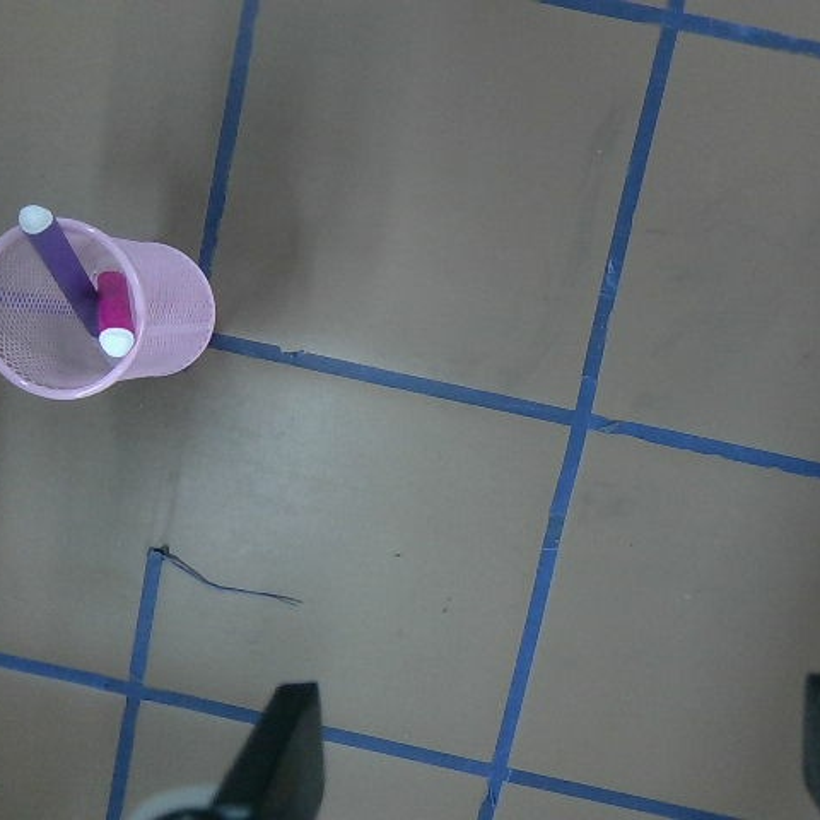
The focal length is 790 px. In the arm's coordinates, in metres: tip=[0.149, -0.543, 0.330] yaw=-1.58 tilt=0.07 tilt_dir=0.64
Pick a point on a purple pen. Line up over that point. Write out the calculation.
Purple pen: at (38, 222)
Spot straight below the gripper: (542, 470)
Error right in the image ≈ -0.234 m
Error up in the image ≈ 0.139 m
Image right, in the arm's axes = (cos(yaw), sin(yaw)) = (cos(-1.58), sin(-1.58)) = (-0.009, -1.000)
Image up, in the arm's axes = (-sin(yaw), cos(yaw)) = (1.000, -0.009)
Move = error right * image right + error up * image up = -0.234 * (-0.009, -1.000) + 0.139 * (1.000, -0.009) = (0.141, 0.233) m
New position = tip + move = (0.149, -0.543) + (0.141, 0.233) = (0.290, -0.310) m
Length of the move = sqrt(0.141^2 + 0.233^2) = 0.272 m
Lined up to begin with (within 0.02 m)? 0.272 >= 0.02, so no
